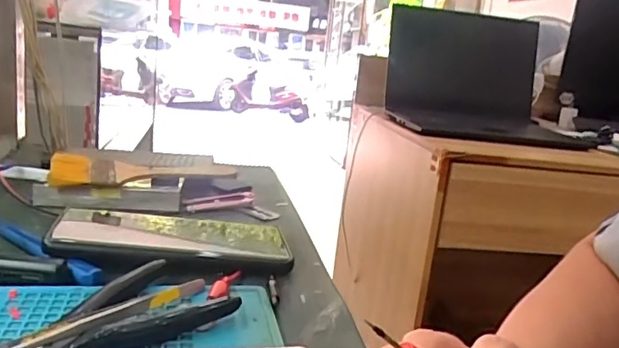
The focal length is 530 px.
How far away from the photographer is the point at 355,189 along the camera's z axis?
1.210 m

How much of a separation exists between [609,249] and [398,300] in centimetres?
67.5

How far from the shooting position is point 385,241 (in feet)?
3.540

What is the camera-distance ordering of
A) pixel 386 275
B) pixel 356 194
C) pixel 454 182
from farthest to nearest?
1. pixel 356 194
2. pixel 386 275
3. pixel 454 182

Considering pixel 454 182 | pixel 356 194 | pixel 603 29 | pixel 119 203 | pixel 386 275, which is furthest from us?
pixel 603 29

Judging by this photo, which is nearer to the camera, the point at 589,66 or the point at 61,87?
the point at 61,87

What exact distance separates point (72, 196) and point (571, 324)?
0.402 meters

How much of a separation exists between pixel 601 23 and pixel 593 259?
45.09 inches

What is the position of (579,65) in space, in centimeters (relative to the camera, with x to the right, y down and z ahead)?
(68.8, -27.8, 136.6)

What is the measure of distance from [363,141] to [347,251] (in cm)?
28.4

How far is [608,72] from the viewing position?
141.9 centimetres

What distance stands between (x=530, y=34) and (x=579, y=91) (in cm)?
28.6

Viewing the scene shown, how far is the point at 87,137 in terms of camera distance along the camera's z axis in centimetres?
125.9

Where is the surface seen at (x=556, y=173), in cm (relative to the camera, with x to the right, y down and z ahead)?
(40.1, -0.1, 87.2)

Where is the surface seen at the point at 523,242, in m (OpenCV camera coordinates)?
(0.352, 0.113, 0.882)

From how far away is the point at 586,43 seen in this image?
1344 mm

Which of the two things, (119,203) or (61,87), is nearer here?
(119,203)

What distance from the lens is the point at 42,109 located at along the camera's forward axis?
1.951ft

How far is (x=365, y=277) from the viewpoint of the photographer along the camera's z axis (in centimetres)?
118.8

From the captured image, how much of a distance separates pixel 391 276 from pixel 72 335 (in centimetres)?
86.4

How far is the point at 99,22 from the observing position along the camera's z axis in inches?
80.11

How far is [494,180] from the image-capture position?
33.52 inches

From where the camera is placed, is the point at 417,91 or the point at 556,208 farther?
the point at 417,91
